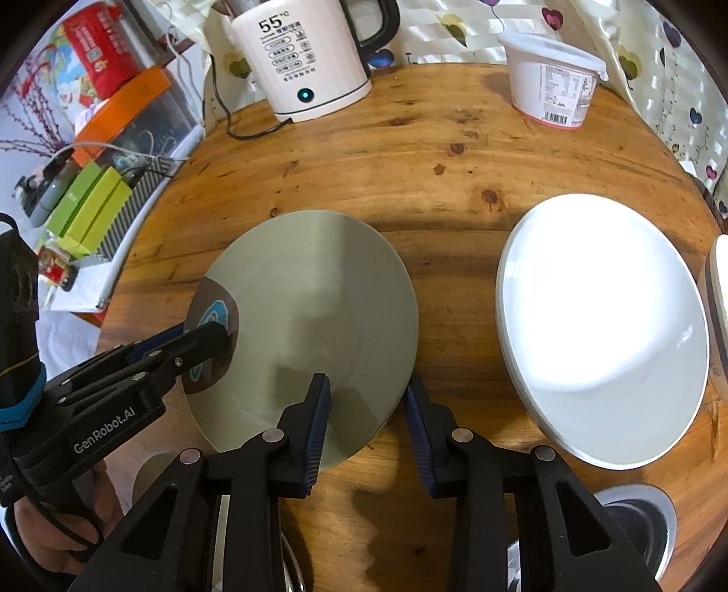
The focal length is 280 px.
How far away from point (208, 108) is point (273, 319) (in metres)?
0.492

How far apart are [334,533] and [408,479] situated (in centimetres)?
5.2

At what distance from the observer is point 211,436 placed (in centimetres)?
12.7

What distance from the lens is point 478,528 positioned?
42 mm

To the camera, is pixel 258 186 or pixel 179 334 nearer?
pixel 179 334

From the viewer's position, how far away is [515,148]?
7.49 inches

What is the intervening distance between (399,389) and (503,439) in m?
0.063

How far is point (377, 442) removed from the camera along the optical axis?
131 mm

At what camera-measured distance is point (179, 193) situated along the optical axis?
0.314m

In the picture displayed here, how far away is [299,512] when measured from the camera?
0.123 m

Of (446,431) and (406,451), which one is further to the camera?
(406,451)

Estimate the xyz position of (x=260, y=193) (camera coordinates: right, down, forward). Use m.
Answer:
(-0.099, -0.112, 0.242)

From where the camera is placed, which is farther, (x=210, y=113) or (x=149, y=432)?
(x=210, y=113)

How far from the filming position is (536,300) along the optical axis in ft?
0.284

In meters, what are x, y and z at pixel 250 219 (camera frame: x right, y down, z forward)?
(-0.101, -0.081, 0.229)

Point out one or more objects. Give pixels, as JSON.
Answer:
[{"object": "white lidded tub", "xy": [553, 82]}, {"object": "white bowl", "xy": [605, 328]}]

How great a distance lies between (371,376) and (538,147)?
0.243 m

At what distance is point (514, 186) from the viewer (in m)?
0.173
